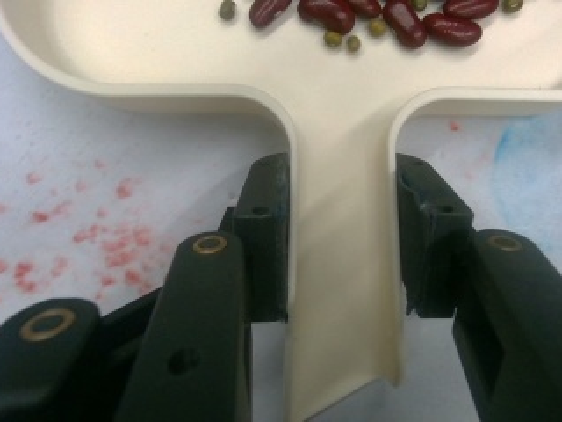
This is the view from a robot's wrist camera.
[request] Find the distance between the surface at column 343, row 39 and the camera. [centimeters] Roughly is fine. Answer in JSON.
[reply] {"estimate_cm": 10}
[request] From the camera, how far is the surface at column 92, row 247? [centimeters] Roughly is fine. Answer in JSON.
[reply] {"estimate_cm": 11}
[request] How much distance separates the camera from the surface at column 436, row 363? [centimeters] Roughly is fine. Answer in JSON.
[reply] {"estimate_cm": 10}
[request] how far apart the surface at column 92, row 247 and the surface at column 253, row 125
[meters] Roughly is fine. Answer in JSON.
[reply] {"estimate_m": 0.06}
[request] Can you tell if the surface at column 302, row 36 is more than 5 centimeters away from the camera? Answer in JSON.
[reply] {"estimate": true}
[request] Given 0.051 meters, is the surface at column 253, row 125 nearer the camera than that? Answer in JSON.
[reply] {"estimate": false}
